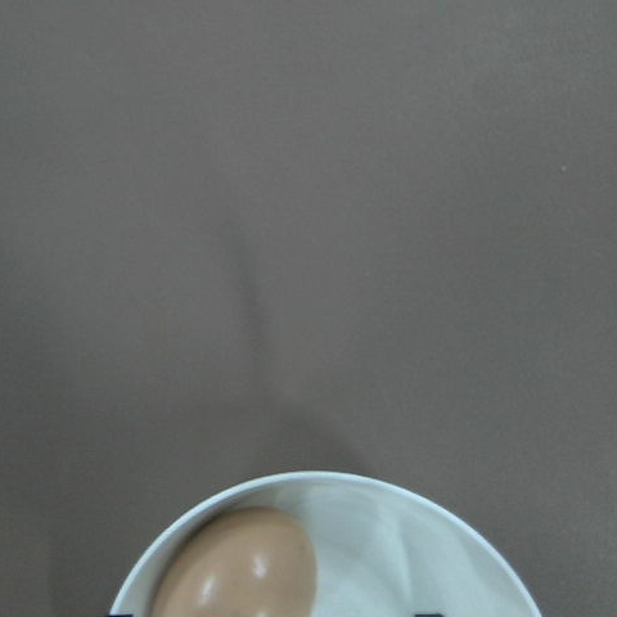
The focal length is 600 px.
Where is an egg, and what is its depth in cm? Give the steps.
Position in the image: (238, 566)
Edges: (172, 562), (315, 562)
Apparent size = 315 - 172 = 143 px
Real size ~ 4.1 cm
Distance from the camera = focal length * real size / apparent size = 600 * 4.1 / 143 = 17.2 cm
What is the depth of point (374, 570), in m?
0.19
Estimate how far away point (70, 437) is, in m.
0.21
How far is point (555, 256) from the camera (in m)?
0.20
